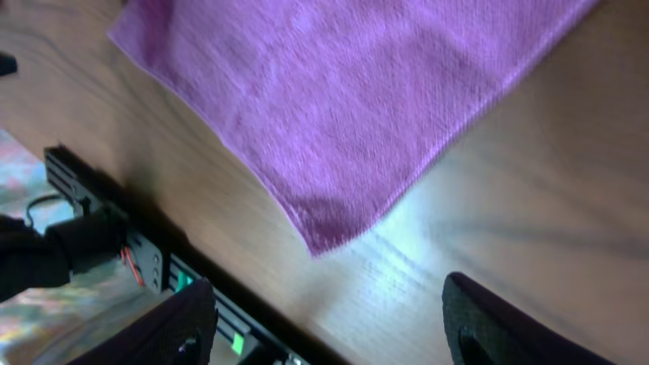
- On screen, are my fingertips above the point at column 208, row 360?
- Yes.
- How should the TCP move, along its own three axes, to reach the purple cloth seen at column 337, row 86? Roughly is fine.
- 1 cm to the right, 4 cm up and 17 cm forward.
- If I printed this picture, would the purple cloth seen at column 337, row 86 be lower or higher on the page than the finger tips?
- Higher.
